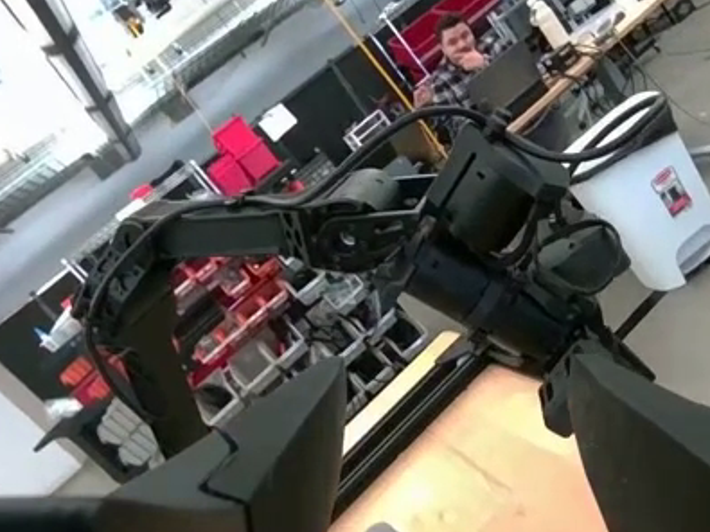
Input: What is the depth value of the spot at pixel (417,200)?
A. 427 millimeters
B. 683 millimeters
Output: A
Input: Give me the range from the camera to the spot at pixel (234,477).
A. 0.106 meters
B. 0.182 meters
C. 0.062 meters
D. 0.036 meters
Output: C
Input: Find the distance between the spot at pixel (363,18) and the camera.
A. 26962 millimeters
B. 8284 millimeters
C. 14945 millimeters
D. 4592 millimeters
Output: D
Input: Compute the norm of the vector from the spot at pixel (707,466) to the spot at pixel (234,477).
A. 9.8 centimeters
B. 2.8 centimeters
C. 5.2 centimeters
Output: C
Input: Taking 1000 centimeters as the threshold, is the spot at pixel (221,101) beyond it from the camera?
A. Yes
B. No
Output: B
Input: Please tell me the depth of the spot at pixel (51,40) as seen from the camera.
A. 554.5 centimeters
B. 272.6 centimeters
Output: B
